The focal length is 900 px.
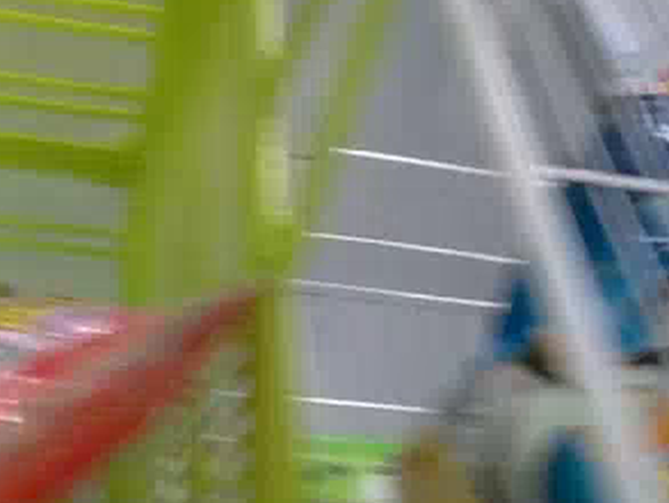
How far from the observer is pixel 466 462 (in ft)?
1.509

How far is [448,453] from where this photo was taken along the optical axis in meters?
0.475

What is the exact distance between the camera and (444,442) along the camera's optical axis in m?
0.482

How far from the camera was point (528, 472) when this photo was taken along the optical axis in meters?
0.425

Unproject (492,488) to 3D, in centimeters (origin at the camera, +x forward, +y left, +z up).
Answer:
(44.2, -7.4, -11.2)

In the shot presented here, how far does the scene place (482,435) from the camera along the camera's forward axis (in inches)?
17.79

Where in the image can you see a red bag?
(65, 424)

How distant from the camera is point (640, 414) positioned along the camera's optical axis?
1.296 feet

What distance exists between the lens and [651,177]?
0.404 metres

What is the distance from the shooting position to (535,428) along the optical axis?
427mm
